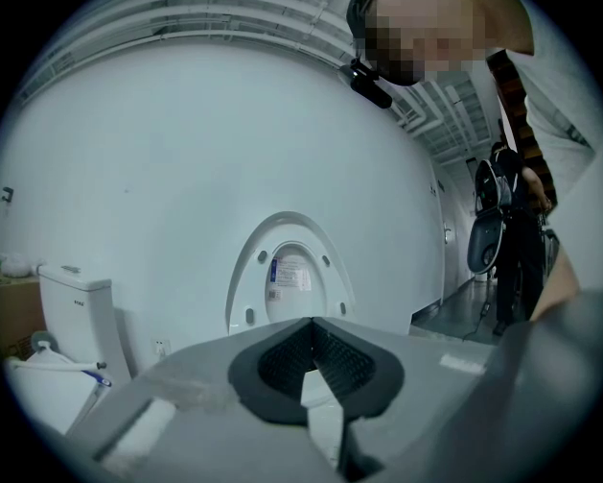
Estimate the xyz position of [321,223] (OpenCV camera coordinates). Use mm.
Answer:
(94, -85, 664)

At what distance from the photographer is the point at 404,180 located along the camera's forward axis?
3.578ft

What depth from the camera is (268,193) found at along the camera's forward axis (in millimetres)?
579

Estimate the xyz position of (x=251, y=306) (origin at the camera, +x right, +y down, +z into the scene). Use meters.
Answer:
(-0.134, 0.175, 0.357)

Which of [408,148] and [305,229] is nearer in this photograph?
[305,229]

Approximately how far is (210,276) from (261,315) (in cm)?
24.9

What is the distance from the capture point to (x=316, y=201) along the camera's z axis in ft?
2.190

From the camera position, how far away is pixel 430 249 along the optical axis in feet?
3.965

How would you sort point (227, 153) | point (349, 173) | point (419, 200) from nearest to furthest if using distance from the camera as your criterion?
point (227, 153) → point (349, 173) → point (419, 200)

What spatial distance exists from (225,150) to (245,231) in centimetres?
37.3

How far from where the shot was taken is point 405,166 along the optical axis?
1159 millimetres

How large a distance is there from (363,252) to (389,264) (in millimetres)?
269

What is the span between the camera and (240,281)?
38.2 cm

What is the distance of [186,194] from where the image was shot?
17.76 inches

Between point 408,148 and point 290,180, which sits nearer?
point 290,180

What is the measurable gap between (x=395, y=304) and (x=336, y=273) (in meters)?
0.709

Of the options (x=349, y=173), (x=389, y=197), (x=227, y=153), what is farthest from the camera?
(x=389, y=197)

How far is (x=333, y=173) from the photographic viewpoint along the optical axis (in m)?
0.732

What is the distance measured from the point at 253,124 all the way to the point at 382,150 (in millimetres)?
1038

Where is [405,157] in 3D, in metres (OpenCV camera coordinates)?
(1.099, -0.894, 1.197)

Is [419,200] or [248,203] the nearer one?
[248,203]

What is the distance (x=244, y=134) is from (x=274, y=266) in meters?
0.610

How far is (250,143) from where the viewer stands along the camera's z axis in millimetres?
568
